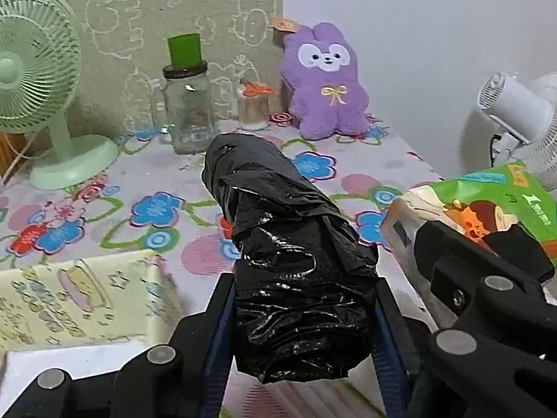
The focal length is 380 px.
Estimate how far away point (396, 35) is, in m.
0.725
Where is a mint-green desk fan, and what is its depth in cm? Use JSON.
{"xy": [18, 47], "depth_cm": 36.6}
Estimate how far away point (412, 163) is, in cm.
55.4
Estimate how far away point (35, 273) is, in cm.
22.5
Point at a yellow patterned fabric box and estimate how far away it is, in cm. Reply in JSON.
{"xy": [117, 296], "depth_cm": 25.0}
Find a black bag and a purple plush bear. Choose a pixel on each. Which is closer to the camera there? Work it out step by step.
Black bag: pixel (304, 274), depth ≈ 10.4 cm
Purple plush bear: pixel (328, 102), depth ≈ 61.0 cm
Depths: 10.4 < 61.0
Closer: black bag
